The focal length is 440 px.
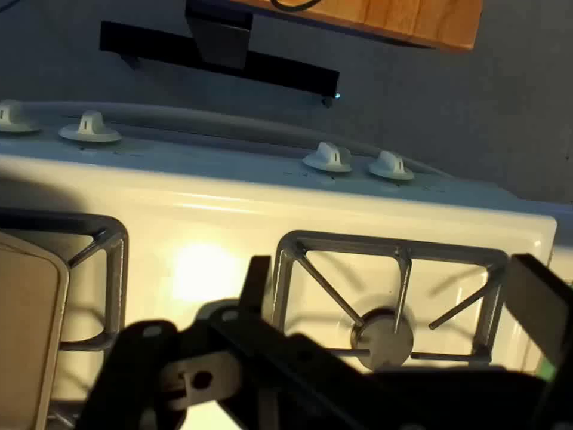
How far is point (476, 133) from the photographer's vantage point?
4.600ft

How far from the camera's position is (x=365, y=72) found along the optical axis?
132.3 cm

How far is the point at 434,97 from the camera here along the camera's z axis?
1362mm

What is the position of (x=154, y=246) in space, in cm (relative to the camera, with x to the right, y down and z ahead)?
(-12.6, 3.1, 42.6)

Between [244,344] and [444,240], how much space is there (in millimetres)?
395

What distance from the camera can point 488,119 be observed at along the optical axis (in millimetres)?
1398

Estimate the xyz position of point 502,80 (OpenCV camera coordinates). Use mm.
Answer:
(694, -433, 1377)

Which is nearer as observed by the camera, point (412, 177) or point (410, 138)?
point (412, 177)

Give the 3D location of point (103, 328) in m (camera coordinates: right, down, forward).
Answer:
(-0.177, 0.111, 0.436)

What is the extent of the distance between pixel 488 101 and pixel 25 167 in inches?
53.70

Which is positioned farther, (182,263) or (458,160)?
(458,160)

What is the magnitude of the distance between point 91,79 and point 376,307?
3.611ft

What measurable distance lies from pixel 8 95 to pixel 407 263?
124.0 centimetres

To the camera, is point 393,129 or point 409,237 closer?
point 409,237

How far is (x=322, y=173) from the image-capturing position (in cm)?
47.4

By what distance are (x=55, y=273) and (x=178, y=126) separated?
23.8cm

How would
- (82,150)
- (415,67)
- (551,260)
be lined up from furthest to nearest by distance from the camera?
(415,67)
(551,260)
(82,150)

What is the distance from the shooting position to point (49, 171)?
400 mm

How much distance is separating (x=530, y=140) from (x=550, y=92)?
166 millimetres

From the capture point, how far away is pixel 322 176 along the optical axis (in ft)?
1.532

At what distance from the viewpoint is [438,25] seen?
0.493 m

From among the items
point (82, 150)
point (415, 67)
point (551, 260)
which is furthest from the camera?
point (415, 67)

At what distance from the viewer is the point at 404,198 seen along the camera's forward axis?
1.460ft
